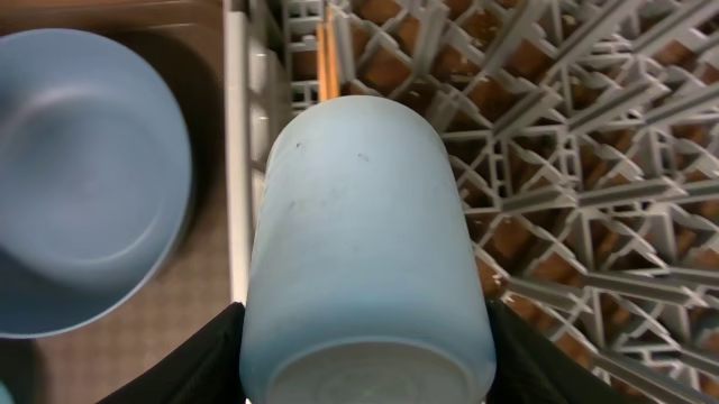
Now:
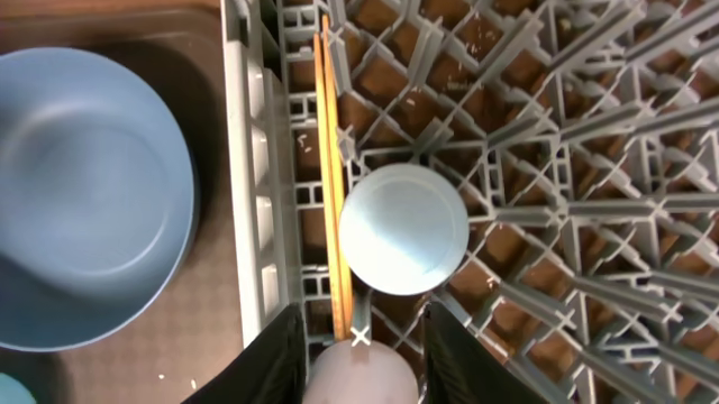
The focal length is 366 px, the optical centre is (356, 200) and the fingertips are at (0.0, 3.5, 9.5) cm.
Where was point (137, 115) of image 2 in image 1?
[139, 100]
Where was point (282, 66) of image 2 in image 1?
[285, 54]
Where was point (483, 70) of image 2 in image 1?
[487, 60]
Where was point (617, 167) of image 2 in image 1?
[627, 157]
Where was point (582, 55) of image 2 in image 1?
[587, 45]
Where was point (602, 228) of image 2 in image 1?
[614, 221]
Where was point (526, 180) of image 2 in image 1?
[533, 169]
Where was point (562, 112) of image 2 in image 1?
[569, 104]
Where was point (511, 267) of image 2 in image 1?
[519, 263]
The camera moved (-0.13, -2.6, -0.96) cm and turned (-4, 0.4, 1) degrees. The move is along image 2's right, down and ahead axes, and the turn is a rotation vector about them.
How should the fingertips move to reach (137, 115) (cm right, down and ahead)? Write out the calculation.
In image 1: (139, 100)
Lens distortion: small
Without the rotation = (139, 100) rotated by (4, -0.4, -1) degrees = (129, 75)
Parallax in y = 75 - 115 = -40 px
Pixels from centre = 75 - 200 = -125 px
Depth = (focal length × move down - pixels from centre × move ahead) / parallax = (366 × (-2.6) - (-125) × (-0.96)) / (-40) = (-951.6 - 120) / (-40) = -1071.6 / (-40) = 26.8 cm
Right of the camera ≈ -16.2 cm
Down from the camera ≈ -6.3 cm
Offset = (right, down, depth) - fingertips = (-16.2, -6.3, 26.8) - (0.0, 3.5, 9.5) = (-16.2, -9.8, 17.3) cm
If I closed now, would that point be between the fingertips? no
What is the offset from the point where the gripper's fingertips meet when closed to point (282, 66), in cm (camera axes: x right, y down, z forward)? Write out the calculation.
In image 1: (285, 54)
Lens distortion: small
Without the rotation = (285, 54) rotated by (4, -0.4, -1) degrees = (277, 25)
Parallax in y = 25 - 66 = -41 px
Pixels from centre = 25 - 200 = -175 px
Depth = (focal length × move down - pixels from centre × move ahead) / parallax = (366 × (-2.6) - (-175) × (-0.96)) / (-41) = (-951.6 - 168) / (-41) = -1119.6 / (-41) = 27.3 cm
Right of the camera = (x - centre x) × depth / focal length = (282 - 356) × 27.3 / 366 = -5.5 cm
Down from the camera = (y - centre y) × depth / focal length = (66 - 200) × 27.3 / 366 = -10.0 cm
Offset = (right, down, depth) - fingertips = (-5.5, -10.0, 27.3) - (0.0, 3.5, 9.5) = (-5.5, -13.5, 17.8) cm
If I closed now, would that point be between the fingertips? no
